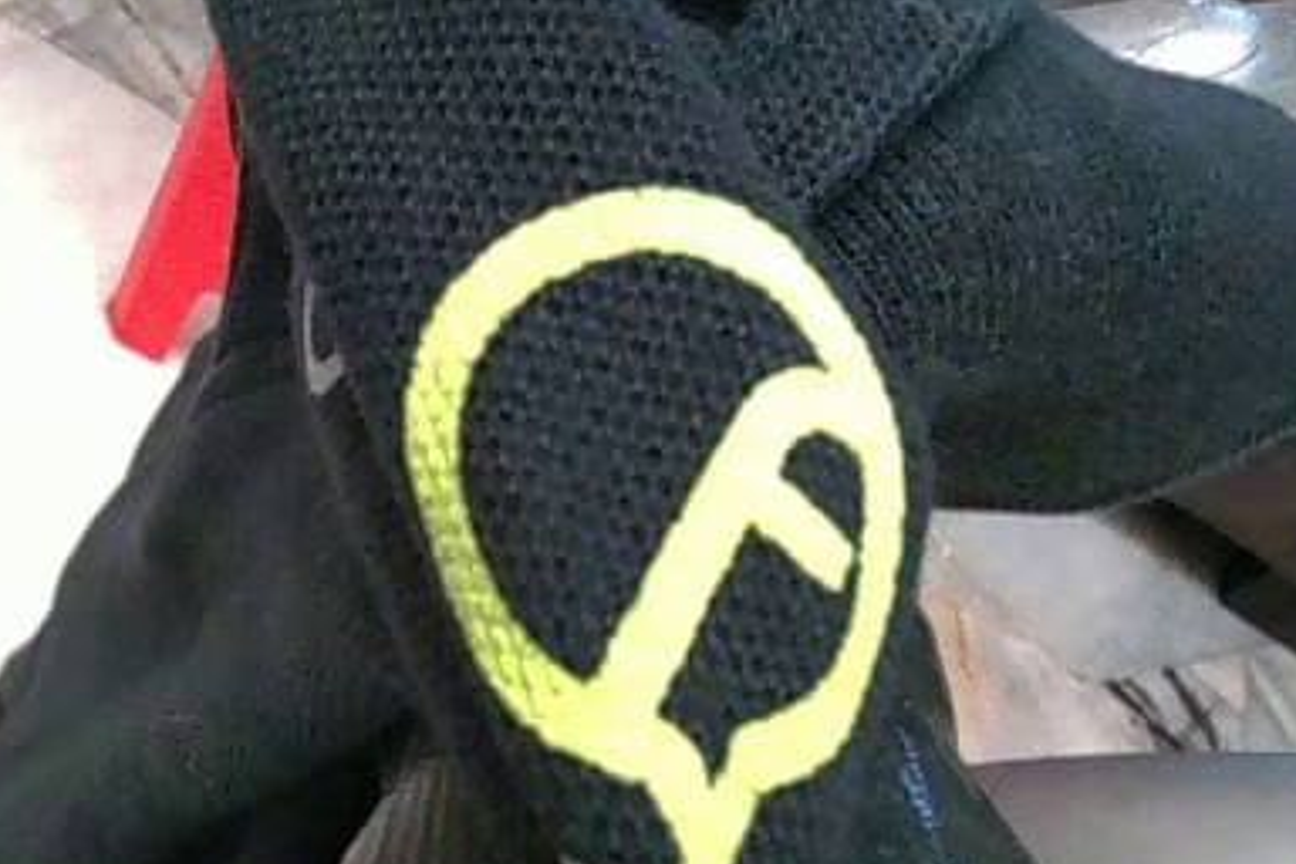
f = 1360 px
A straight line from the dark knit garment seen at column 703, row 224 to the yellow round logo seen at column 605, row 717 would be 2.2 centimeters long.
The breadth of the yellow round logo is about 2.6 centimeters.
